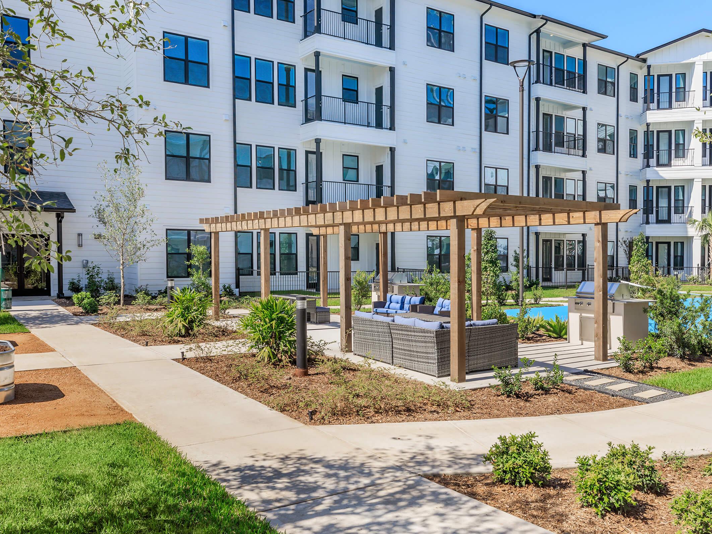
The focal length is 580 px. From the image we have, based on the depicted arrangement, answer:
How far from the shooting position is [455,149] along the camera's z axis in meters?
30.3

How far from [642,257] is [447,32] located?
1564cm

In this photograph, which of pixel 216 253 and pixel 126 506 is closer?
pixel 126 506

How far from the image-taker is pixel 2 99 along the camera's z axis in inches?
181

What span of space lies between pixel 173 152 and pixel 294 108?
5975 millimetres

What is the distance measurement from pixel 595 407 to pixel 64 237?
20513 mm

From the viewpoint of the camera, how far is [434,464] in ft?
18.6

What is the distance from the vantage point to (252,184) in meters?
25.3

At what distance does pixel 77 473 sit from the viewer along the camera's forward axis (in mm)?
5162

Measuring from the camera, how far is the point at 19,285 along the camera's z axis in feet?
73.9

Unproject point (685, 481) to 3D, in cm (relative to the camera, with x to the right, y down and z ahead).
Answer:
(298, 194, 528)

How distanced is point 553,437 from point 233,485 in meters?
3.64

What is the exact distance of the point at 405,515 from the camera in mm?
4498

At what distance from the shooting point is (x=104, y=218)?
20.6m

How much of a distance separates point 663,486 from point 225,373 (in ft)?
22.7

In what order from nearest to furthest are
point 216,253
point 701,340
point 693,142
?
point 701,340
point 216,253
point 693,142

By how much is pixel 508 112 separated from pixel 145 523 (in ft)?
102

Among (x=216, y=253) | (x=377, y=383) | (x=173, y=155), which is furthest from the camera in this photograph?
(x=173, y=155)

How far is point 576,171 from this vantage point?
35.2m

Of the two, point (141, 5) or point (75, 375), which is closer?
point (141, 5)

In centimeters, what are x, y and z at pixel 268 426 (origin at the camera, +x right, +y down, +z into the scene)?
(-104, 190, 687)

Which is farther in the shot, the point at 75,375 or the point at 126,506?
the point at 75,375

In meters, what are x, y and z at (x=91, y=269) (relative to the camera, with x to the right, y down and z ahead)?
(-10.24, 0.10, 22.24)
